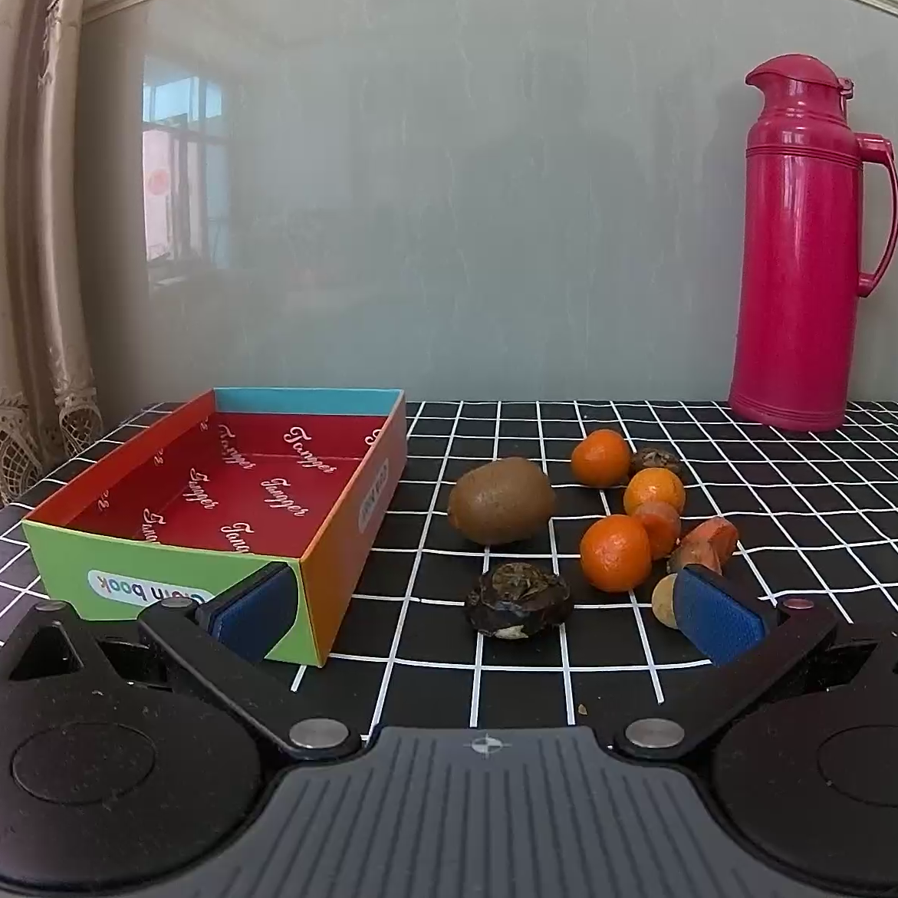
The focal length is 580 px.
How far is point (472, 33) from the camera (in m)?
0.517
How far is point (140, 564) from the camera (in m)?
0.218
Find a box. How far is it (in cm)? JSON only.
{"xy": [242, 481], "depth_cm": 41.3}
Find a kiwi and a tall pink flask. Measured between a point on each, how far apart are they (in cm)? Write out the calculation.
Kiwi: pixel (502, 501), depth ~ 32.6 cm
Tall pink flask: pixel (804, 283), depth ~ 49.1 cm
Difference in the image plane ~ 35.6 cm
Depth difference = 49.1 - 32.6 = 16.5 cm
Distance = sqrt(difference in the image plane**2 + depth difference**2) = sqrt(35.6**2 + 16.5**2) = 39.2 cm
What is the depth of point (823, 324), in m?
0.497
